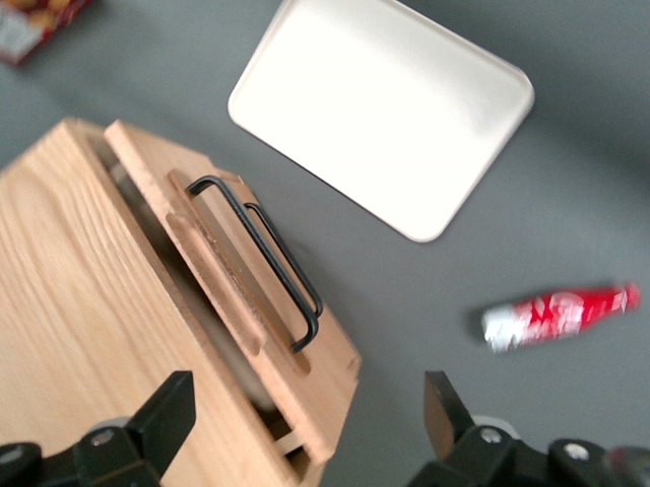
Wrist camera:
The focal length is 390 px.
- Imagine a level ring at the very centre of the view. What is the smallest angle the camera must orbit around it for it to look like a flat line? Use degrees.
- ~78 degrees
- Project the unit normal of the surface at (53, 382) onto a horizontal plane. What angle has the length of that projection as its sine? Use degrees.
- ~4 degrees
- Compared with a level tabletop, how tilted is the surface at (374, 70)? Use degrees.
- ~0 degrees
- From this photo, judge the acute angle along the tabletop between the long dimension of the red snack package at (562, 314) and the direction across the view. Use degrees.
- ~18 degrees
